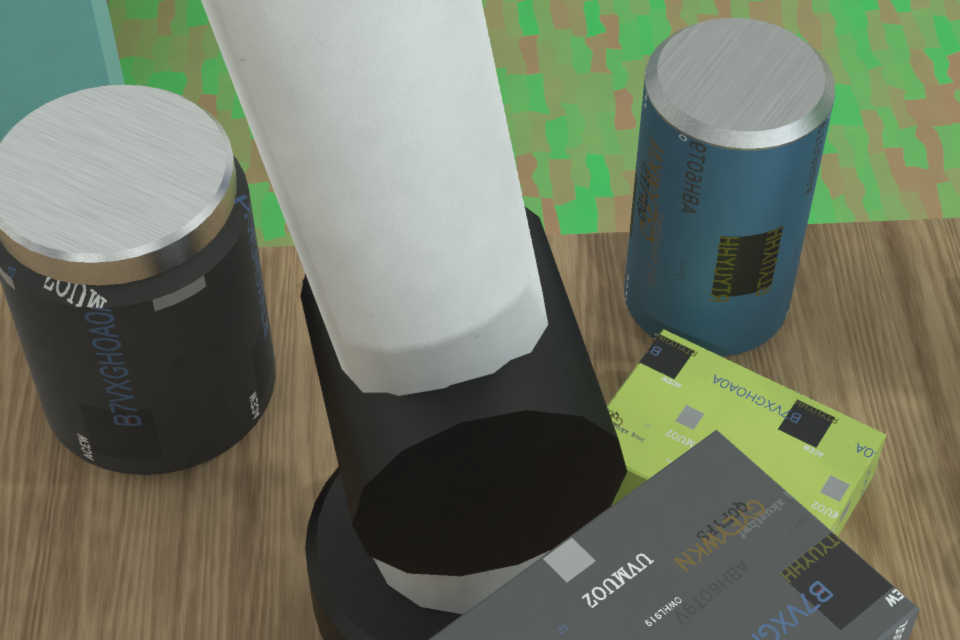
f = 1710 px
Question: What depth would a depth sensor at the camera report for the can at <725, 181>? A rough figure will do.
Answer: about 588mm

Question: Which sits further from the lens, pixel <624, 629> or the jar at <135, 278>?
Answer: the jar at <135, 278>

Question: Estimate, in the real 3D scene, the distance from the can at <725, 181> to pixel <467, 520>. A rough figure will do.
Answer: about 168mm

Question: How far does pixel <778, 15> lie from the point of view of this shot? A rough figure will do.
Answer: about 2229mm

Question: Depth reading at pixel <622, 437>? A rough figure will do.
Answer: about 611mm

